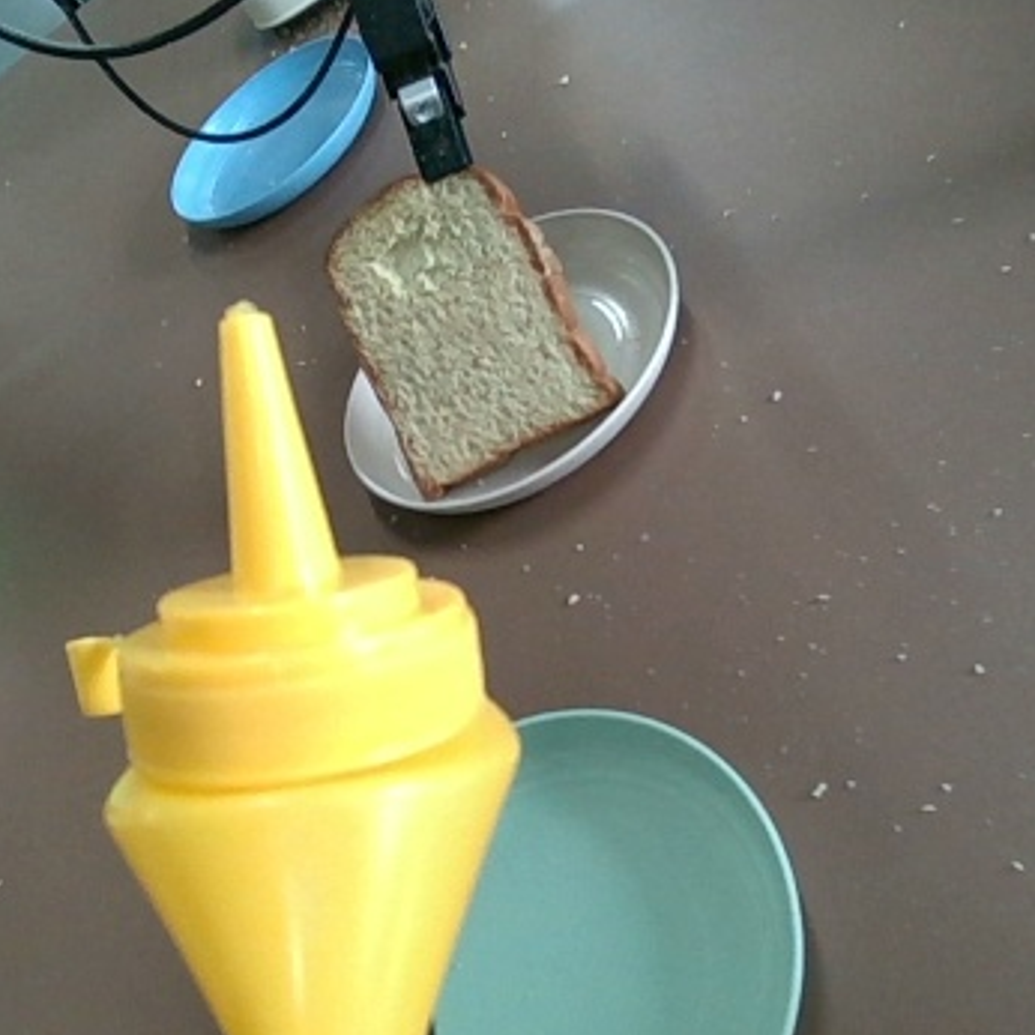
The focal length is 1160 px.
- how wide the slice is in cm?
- 11.2 cm
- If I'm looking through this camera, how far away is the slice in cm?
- 57.6 cm
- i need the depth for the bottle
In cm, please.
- 11.1 cm
